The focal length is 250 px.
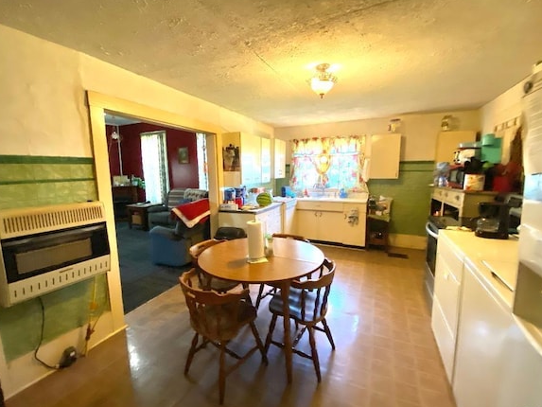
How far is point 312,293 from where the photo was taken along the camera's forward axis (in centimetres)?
209

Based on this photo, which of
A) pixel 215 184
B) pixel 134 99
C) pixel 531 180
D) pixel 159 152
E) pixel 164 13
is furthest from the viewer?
pixel 159 152

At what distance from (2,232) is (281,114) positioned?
11.7ft

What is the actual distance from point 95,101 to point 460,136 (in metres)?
4.72

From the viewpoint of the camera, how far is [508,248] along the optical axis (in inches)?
66.1

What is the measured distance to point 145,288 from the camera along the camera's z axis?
295 centimetres

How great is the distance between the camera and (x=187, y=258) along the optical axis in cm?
353

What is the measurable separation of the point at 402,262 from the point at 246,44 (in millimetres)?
3615

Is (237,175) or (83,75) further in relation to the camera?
(237,175)

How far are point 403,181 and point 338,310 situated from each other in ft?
9.63

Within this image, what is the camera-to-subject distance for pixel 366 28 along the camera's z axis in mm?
1607

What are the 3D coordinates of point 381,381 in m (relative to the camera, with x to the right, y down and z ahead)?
(0.73, 1.19, 1.71)

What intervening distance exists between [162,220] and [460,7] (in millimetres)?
4976

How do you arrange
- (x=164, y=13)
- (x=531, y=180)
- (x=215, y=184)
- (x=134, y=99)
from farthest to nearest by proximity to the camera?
(x=215, y=184) → (x=134, y=99) → (x=164, y=13) → (x=531, y=180)

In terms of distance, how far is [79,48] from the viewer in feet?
5.66

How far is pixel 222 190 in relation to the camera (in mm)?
3669

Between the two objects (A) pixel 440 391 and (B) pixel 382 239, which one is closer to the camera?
(A) pixel 440 391

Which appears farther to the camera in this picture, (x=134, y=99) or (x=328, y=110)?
(x=328, y=110)

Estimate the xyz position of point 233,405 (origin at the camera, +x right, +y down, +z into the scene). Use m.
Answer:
(-0.24, 1.22, 1.50)

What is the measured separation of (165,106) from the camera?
101 inches

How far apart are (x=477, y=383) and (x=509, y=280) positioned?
20.8 inches

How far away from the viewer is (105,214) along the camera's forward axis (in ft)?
6.26

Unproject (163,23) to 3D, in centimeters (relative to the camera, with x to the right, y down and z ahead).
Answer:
(-66, -110, 145)
